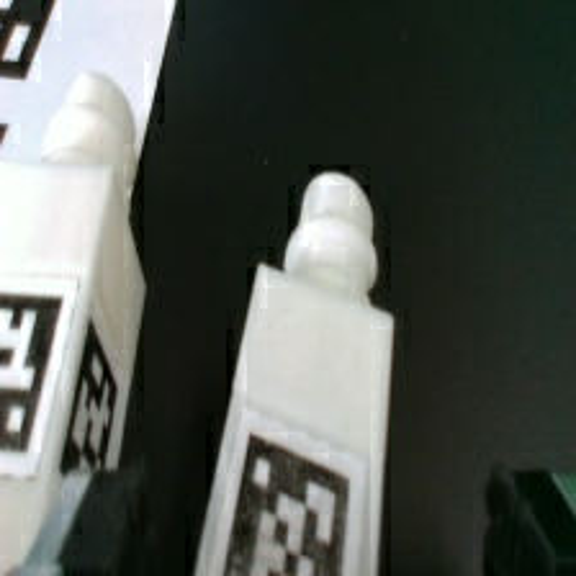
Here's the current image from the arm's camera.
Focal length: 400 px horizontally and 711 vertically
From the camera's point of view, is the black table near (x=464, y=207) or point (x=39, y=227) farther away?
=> the black table near (x=464, y=207)
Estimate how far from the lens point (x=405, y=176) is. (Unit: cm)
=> about 14.5 cm
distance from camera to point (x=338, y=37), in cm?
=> about 17.0 cm
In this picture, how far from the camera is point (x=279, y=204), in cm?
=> about 13.9 cm
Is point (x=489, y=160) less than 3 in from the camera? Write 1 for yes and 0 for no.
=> 0
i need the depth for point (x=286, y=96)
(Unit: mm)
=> about 157 mm
